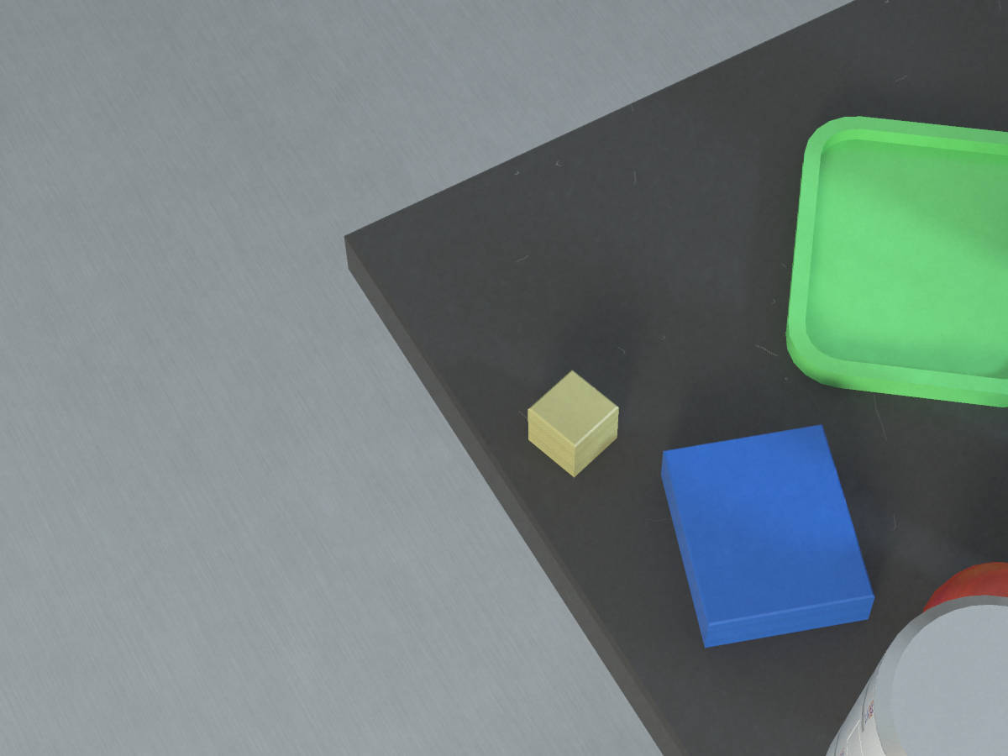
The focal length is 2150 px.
At what distance from the camera does the box at [765, 536] appear? [cm] Answer: about 86.0 centimetres
Find the depth of the block at [573, 423]. [cm] Answer: about 88.3 centimetres
I need to know: is the surface at [850, 107] over 160 centimetres from the camera? Answer: no
does the surface at [707, 550] exceed 40 centimetres in distance from the camera Answer: yes
Tell me how far into the scene the surface at [230, 548] sits, measured from the camera. [cm] Answer: about 188.2 centimetres
What's the range from the camera to the surface at [758, 624]? [cm] Answer: about 84.8 centimetres
